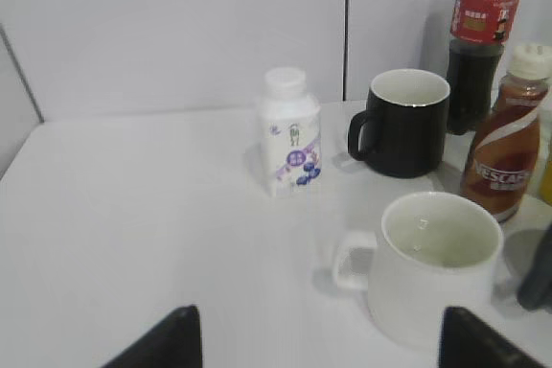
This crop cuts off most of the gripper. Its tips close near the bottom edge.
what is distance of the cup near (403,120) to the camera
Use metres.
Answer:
0.465 meters
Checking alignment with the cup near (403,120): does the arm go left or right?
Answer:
Right
